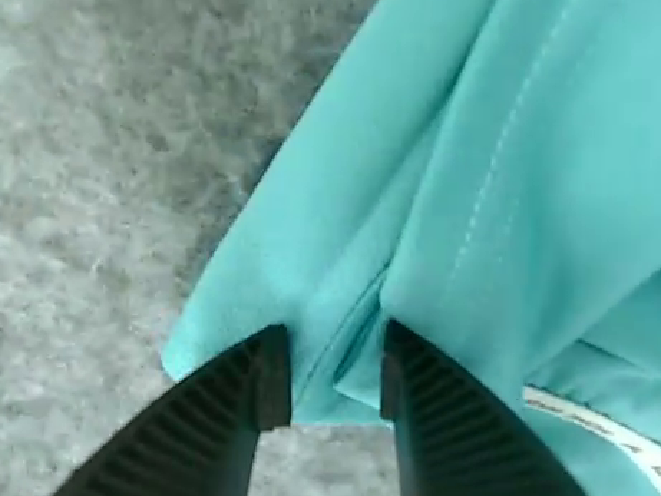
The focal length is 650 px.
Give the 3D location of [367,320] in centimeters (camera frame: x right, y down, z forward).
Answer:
(0.7, 1.4, 12.6)

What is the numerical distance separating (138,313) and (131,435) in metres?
0.04

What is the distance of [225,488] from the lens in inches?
3.69

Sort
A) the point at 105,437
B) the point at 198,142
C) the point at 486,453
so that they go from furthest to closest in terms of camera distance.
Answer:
the point at 105,437, the point at 198,142, the point at 486,453

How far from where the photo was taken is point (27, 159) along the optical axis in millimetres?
116

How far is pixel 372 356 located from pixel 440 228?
31 mm

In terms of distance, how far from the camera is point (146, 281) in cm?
13.1

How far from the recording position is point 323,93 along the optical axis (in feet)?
0.36

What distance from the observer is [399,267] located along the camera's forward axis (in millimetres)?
118

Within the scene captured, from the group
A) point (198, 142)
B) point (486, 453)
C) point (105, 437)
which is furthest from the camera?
point (105, 437)

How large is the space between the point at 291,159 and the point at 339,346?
3.9 cm

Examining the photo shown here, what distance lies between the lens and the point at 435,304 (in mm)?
121

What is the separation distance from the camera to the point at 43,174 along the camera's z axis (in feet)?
0.39

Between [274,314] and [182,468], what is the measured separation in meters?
0.04

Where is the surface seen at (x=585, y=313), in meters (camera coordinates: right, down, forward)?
(0.048, 0.012, 0.123)

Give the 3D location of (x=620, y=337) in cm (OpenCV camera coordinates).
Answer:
(5.7, 1.8, 12.9)

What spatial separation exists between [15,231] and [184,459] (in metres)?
0.06

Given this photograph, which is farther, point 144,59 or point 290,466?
point 290,466

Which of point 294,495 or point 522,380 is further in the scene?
point 294,495

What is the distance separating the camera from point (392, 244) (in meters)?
0.12

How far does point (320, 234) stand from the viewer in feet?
0.39

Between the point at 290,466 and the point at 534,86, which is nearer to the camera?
the point at 534,86

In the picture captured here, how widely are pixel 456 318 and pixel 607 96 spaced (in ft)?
0.15
